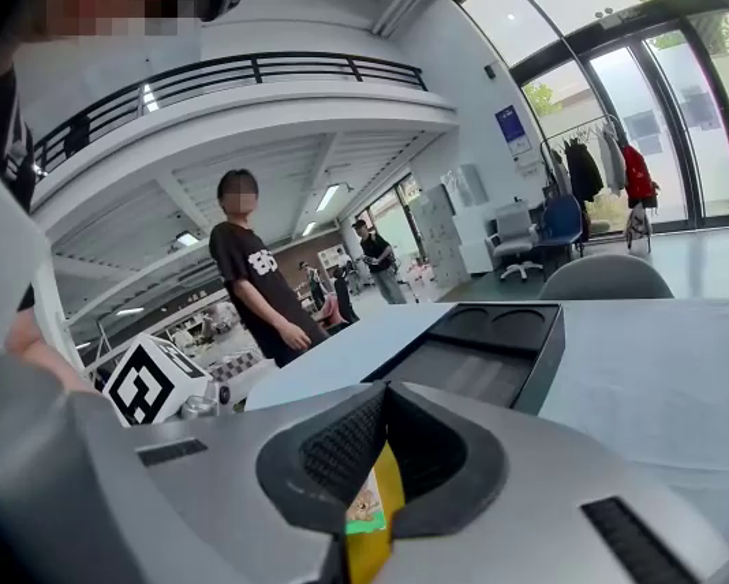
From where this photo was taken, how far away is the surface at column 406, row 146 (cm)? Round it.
Around 333 centimetres.
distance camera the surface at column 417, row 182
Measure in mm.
Roughly 3734 millimetres.
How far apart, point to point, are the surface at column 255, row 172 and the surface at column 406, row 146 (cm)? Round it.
It comes to 270 centimetres.
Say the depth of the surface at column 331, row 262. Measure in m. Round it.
I'd estimate 5.13 metres.
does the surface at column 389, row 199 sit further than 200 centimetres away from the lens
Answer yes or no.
yes
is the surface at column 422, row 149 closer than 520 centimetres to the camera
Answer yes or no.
yes
